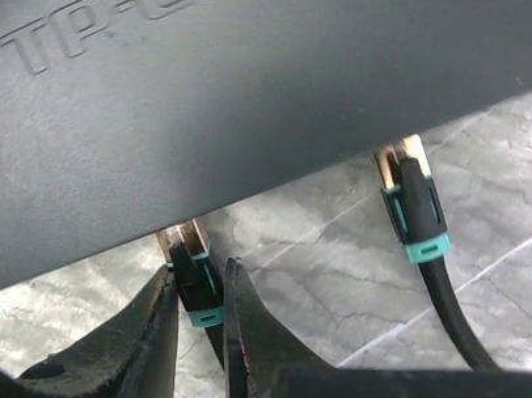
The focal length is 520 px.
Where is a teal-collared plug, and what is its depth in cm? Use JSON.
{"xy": [409, 190], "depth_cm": 12.3}
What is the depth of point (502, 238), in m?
0.14
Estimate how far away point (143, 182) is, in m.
0.12
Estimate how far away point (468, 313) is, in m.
0.15
